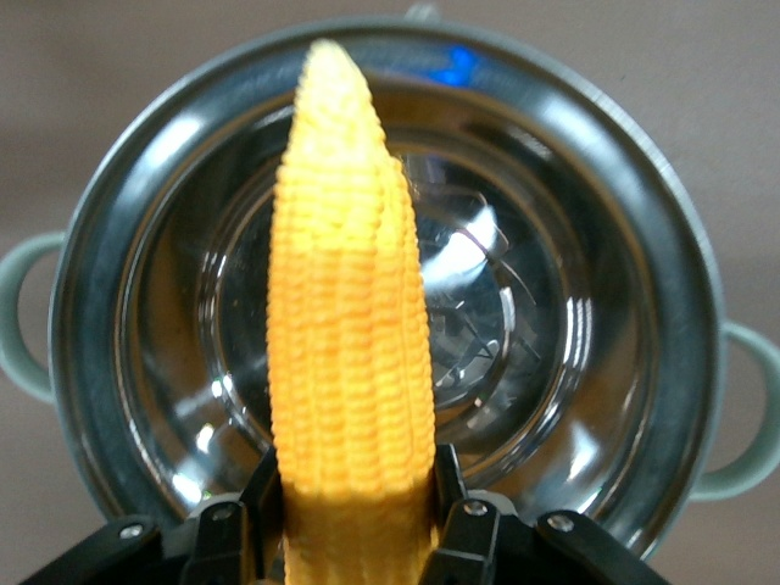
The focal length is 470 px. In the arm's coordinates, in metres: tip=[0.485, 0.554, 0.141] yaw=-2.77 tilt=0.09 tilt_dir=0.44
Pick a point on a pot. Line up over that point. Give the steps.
Pot: at (647, 244)
Spot straight below the gripper: (362, 466)
Error right in the image ≈ 0.106 m
Error up in the image ≈ 0.076 m
Image right, in the arm's axes = (cos(yaw), sin(yaw)) = (cos(-2.77), sin(-2.77)) = (-0.932, -0.363)
Image up, in the arm's axes = (-sin(yaw), cos(yaw)) = (0.363, -0.932)
Move = error right * image right + error up * image up = 0.106 * (-0.932, -0.363) + 0.076 * (0.363, -0.932) = (-0.071, -0.109) m
New position = tip + move = (0.485, 0.554) + (-0.071, -0.109) = (0.414, 0.445) m
Distance to move = sqrt((-0.071)^2 + (-0.109)^2) = 0.130 m
Lined up before the move (within 0.02 m)? 0.130 >= 0.02, so no
